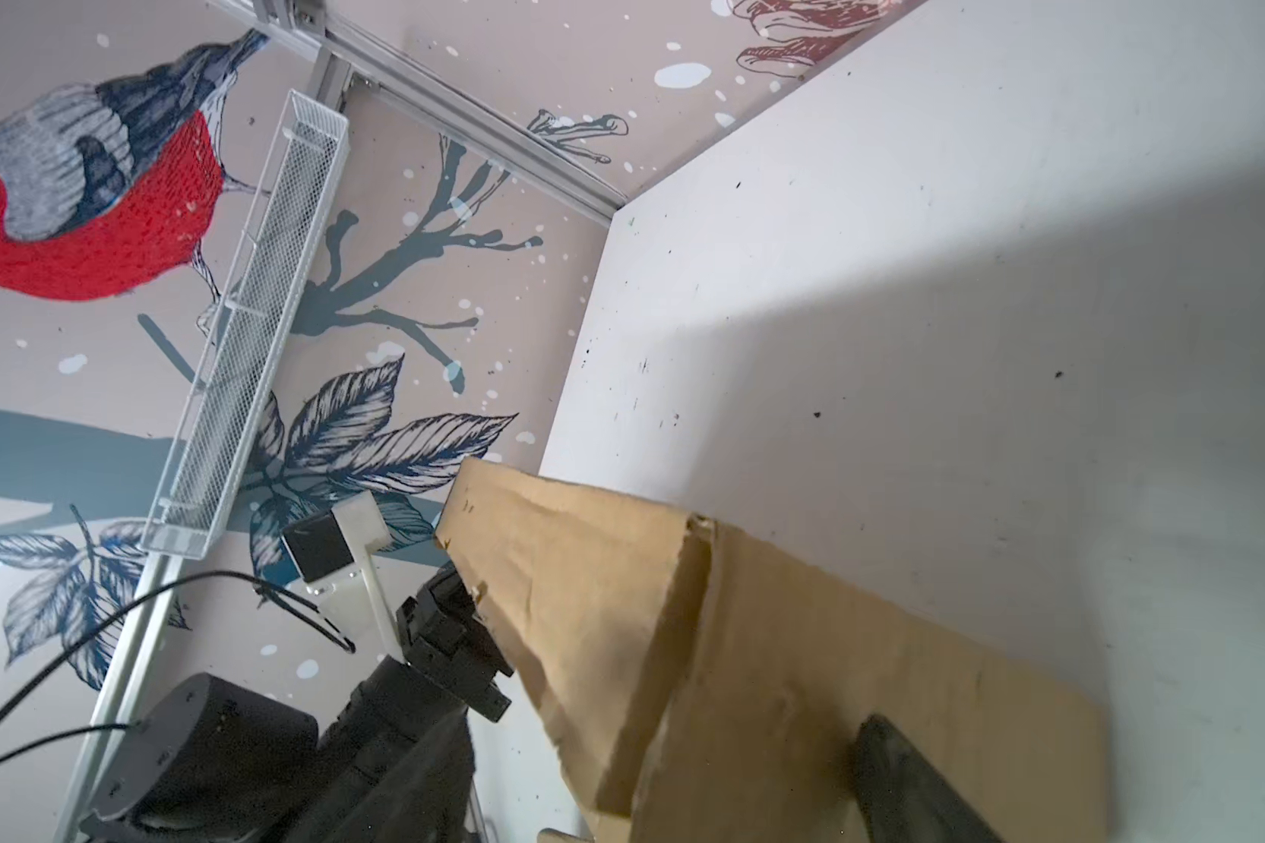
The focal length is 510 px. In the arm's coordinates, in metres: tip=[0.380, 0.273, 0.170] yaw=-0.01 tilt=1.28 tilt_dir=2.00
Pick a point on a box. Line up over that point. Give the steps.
Box: at (703, 662)
Where the gripper would land: (658, 740)
Error right in the picture ~ 0.021 m
Error up in the picture ~ 0.008 m
Picture right, in the arm's axes = (cos(yaw), sin(yaw)) = (cos(-0.01), sin(-0.01)) = (1.000, -0.010)
Picture up, in the arm's axes = (-sin(yaw), cos(yaw)) = (0.010, 1.000)
Move = error right * picture right + error up * picture up = 0.021 * (1.000, -0.010) + 0.008 * (0.010, 1.000) = (0.021, 0.008) m
New position = tip + move = (0.380, 0.273) + (0.021, 0.008) = (0.401, 0.281) m
Length of the move = sqrt(0.021**2 + 0.008**2) = 0.022 m
Already lined up (within 0.02 m)? 0.022 >= 0.02, so no
